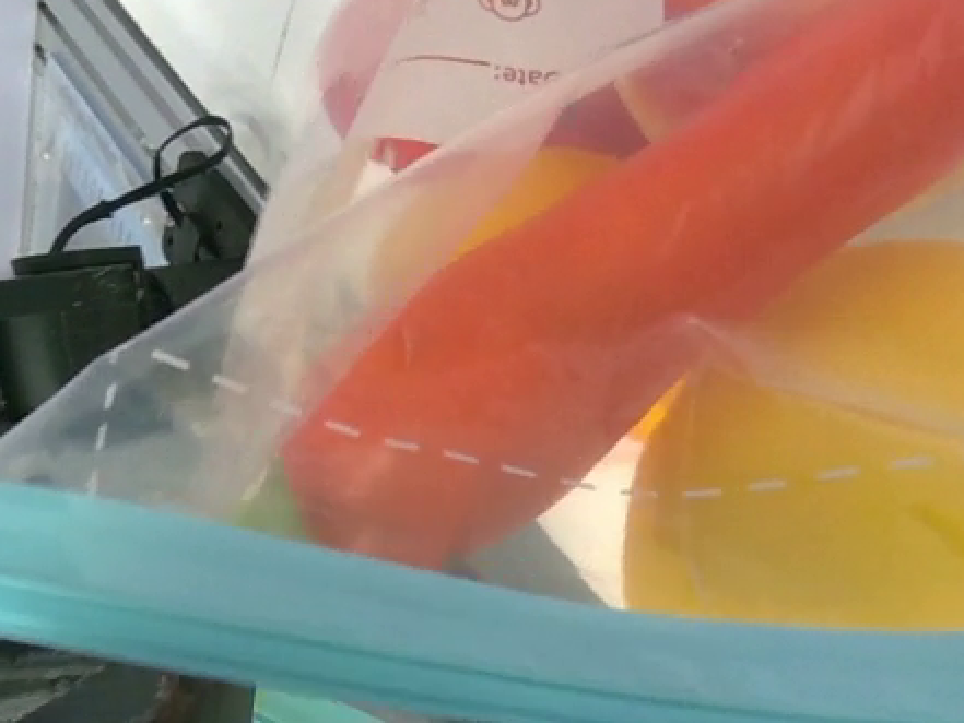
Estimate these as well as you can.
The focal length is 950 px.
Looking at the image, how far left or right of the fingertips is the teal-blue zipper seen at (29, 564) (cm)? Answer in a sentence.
The lateral offset of the teal-blue zipper seen at (29, 564) from the gripper fingertips is 3 cm to the left.

